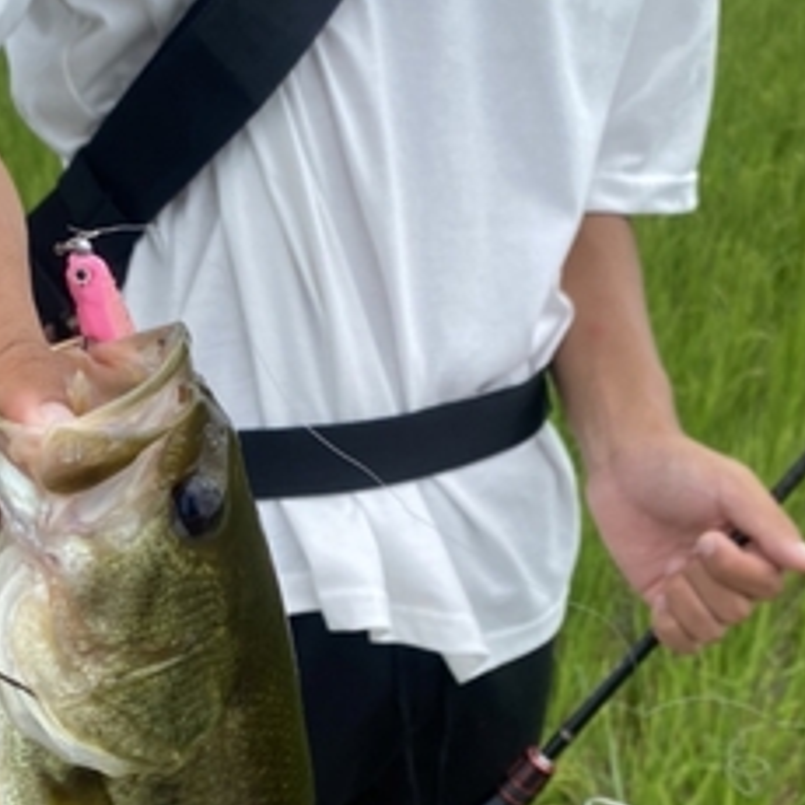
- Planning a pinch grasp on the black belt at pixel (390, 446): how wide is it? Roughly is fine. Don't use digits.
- Four centimetres
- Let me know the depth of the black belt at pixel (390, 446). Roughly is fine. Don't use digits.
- One hundred seventeen centimetres
